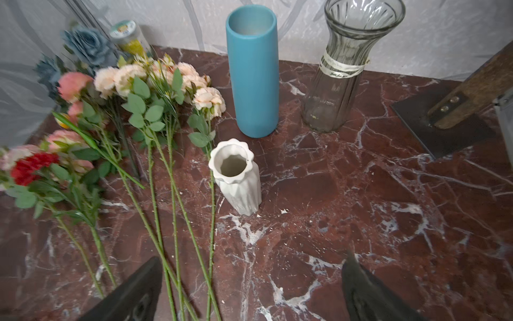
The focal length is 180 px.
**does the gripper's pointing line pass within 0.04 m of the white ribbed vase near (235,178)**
Yes.

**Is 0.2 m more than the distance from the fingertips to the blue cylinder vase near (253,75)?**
No.

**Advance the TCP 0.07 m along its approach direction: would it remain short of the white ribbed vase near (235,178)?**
Yes.

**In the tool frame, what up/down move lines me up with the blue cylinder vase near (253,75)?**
0.075 m up.

